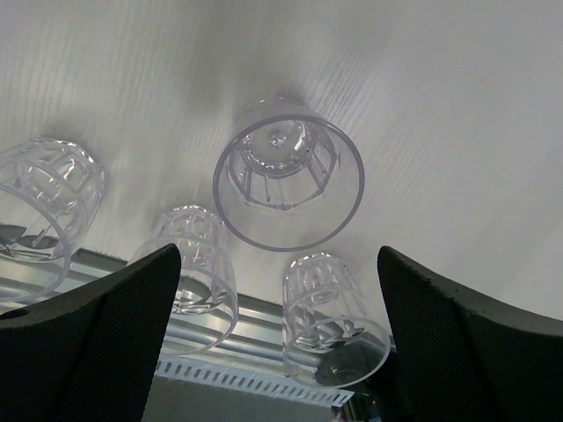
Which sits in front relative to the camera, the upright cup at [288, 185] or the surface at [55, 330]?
The surface at [55, 330]

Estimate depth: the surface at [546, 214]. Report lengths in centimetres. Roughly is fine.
33 centimetres

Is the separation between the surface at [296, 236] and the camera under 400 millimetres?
Yep

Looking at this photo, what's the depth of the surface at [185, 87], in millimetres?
238 millimetres

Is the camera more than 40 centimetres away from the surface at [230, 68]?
Nope

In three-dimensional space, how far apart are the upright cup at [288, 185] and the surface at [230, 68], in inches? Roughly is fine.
4 inches

